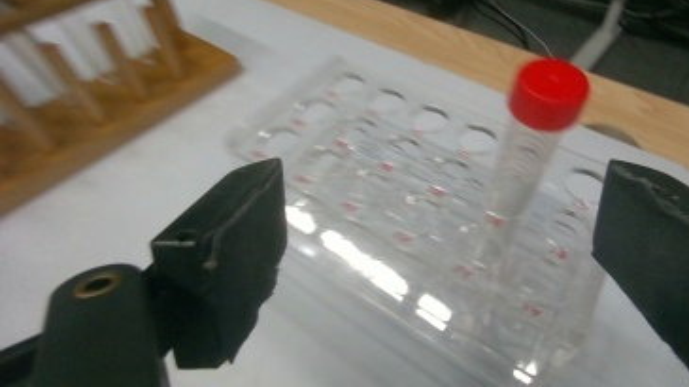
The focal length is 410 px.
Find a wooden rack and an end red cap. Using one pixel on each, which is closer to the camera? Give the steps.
Wooden rack: pixel (59, 134), depth ≈ 26.2 cm
End red cap: pixel (552, 89), depth ≈ 11.1 cm
Depths: 11.1 < 26.2
Answer: end red cap
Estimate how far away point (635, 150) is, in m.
0.272
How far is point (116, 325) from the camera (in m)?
0.051
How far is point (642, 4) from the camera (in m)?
1.657
